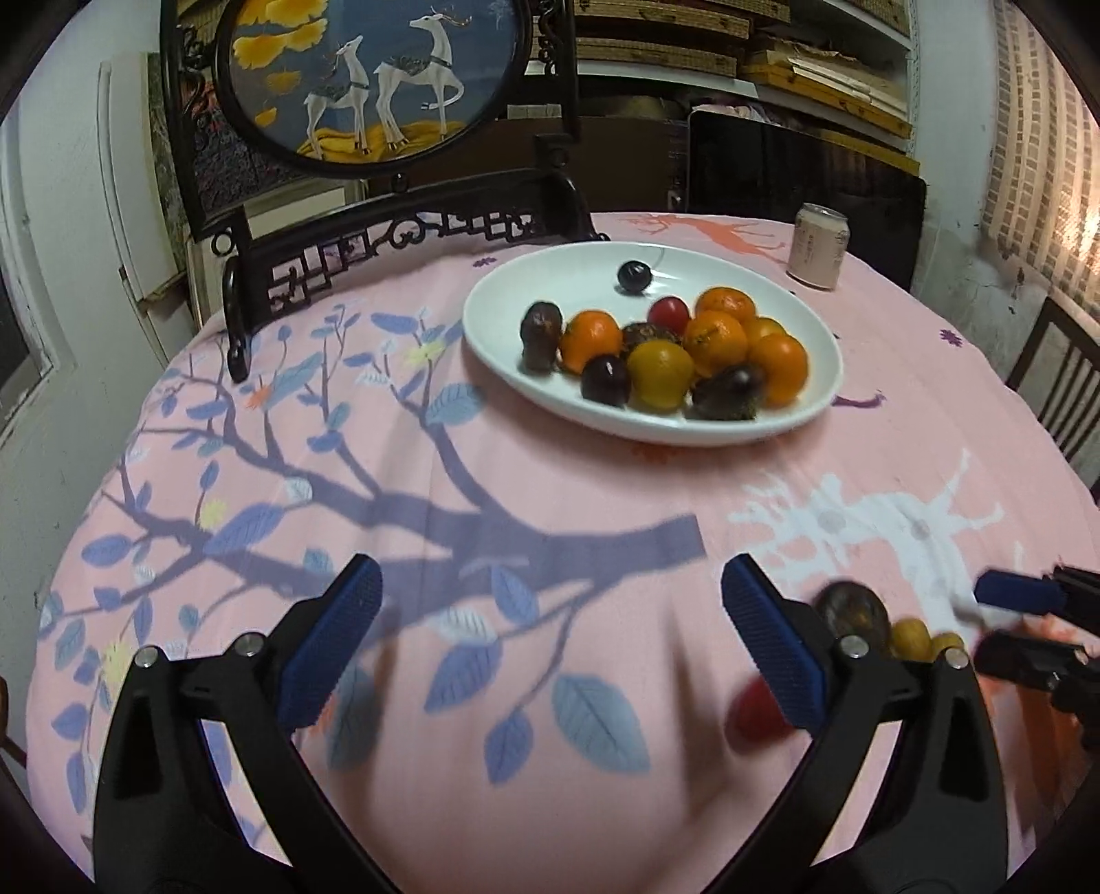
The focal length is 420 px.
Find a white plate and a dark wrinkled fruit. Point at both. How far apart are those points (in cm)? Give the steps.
White plate: at (575, 277), depth ~ 33.7 cm
Dark wrinkled fruit: at (605, 379), depth ~ 20.5 cm
Gap across the image ~ 10.5 cm
Depth gap = 33.7 - 20.5 = 13.2 cm
Straight-line distance = sqrt(gap across the image**2 + depth gap**2) = sqrt(10.5**2 + 13.2**2) = 16.9 cm
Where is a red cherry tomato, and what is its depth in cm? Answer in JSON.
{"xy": [670, 311], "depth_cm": 25.5}
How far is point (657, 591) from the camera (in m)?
0.157
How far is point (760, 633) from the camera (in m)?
0.085
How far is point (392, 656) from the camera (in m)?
0.135
